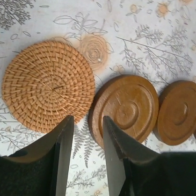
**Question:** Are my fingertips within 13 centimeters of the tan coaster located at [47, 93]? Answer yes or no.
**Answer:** yes

